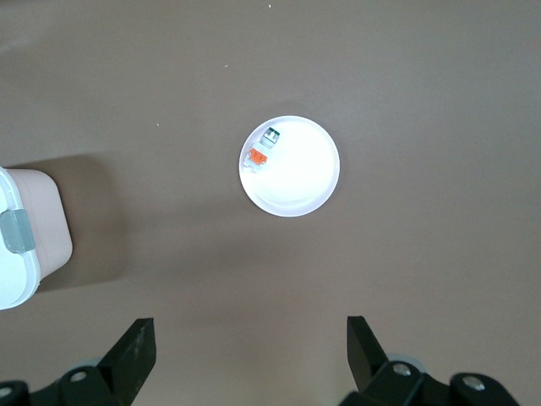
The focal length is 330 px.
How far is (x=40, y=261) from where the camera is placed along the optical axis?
52.5cm

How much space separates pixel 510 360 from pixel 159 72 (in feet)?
2.925

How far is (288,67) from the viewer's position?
0.589 metres

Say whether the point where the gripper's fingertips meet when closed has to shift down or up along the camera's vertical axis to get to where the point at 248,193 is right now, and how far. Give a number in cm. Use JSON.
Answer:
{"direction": "up", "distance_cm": 8.0}

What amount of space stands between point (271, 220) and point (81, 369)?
0.529 meters

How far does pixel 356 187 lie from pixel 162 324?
0.478 meters

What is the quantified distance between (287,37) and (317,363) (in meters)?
0.636

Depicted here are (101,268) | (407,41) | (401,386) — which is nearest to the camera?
(401,386)

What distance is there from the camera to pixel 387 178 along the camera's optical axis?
61.3 centimetres

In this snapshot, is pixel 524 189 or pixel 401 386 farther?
pixel 524 189

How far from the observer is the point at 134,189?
2.068 ft

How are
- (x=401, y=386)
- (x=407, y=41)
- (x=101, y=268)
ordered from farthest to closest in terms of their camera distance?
1. (x=101, y=268)
2. (x=407, y=41)
3. (x=401, y=386)

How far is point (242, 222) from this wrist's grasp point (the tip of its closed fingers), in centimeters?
47.3

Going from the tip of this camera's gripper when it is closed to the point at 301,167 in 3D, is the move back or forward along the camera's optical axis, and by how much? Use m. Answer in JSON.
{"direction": "forward", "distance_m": 0.447}

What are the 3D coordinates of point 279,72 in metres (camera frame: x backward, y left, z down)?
(-0.591, -0.013, -0.239)

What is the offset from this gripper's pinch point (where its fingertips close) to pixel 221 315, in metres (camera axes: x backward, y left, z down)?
(-0.499, 0.092, 0.165)

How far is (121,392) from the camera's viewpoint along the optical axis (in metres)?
0.117

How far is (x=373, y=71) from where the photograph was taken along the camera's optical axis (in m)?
0.585

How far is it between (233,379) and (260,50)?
656 mm

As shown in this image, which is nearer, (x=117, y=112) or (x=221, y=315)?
(x=117, y=112)

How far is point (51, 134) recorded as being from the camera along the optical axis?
61.9 cm

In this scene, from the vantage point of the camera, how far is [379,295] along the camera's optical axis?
2.123 ft

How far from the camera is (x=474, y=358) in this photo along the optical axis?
661mm

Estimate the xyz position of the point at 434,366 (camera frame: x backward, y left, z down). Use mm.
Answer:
(-667, -334, 334)

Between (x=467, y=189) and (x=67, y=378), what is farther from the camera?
(x=467, y=189)

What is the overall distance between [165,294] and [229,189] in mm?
254

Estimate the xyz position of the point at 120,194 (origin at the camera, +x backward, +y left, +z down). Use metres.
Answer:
(-0.633, 0.295, -0.020)
